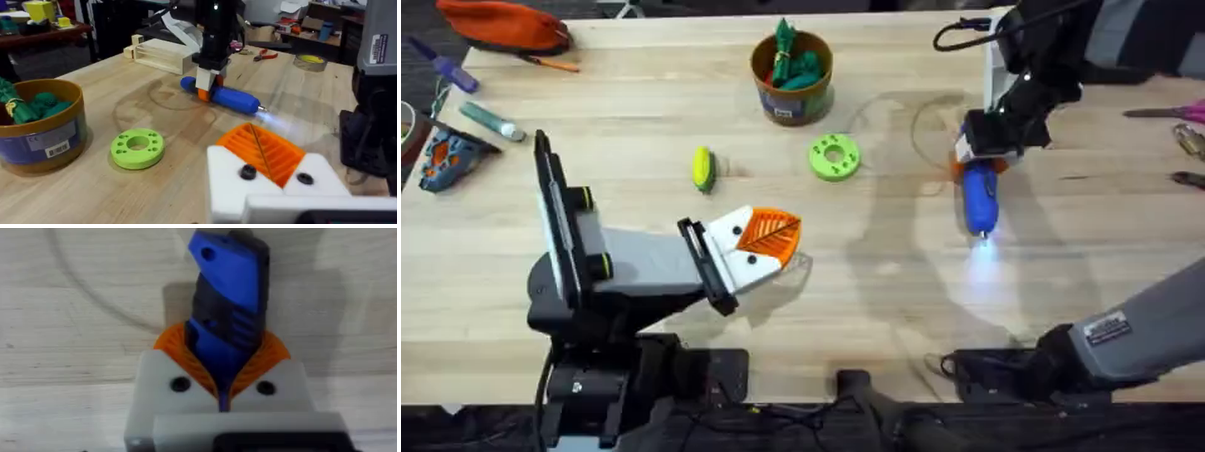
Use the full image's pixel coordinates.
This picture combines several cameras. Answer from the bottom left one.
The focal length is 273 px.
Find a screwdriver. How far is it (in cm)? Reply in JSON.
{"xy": [228, 295], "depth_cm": 16.6}
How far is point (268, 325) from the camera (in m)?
0.202
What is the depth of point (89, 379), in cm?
22.3
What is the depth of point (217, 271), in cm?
16.4
